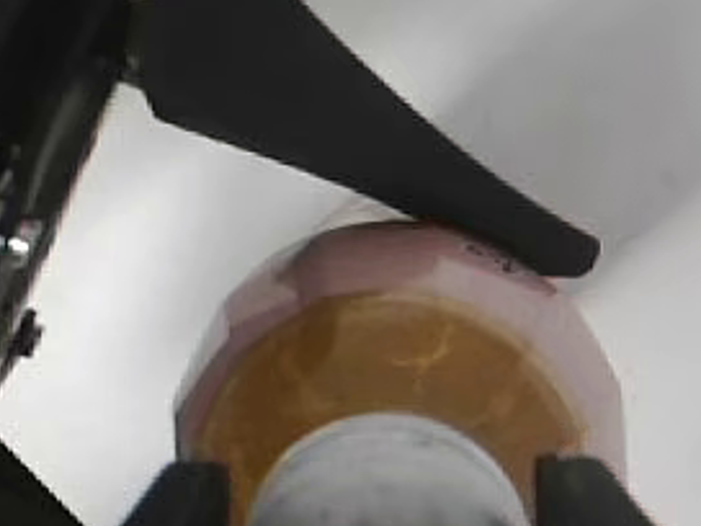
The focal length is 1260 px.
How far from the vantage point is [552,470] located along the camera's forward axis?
112 mm

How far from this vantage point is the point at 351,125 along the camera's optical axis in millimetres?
171

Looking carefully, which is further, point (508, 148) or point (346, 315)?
point (508, 148)

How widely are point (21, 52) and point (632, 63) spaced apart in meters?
0.201

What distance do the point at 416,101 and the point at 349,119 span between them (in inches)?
6.47

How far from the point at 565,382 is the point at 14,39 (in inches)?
3.17

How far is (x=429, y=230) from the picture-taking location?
17.4cm

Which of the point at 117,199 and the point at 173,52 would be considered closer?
the point at 173,52

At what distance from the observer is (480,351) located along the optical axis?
0.512ft

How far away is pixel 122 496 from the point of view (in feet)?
1.156

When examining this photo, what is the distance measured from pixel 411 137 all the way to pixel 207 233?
17.5 centimetres

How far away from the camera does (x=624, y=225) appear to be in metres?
0.329

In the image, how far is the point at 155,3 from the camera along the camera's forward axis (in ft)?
0.538

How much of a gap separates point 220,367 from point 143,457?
0.192m

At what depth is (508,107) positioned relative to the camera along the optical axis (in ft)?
1.081

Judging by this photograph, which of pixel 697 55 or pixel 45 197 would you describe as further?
pixel 697 55

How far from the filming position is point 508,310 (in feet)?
0.532

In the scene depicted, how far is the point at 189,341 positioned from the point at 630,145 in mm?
129

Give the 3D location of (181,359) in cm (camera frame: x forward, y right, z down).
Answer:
(34.5, -4.6, 2.6)

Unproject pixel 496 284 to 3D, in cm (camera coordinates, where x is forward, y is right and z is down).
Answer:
(16.5, 1.9, 0.3)

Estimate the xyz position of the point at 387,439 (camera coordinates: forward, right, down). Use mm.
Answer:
(120, 4, 17)
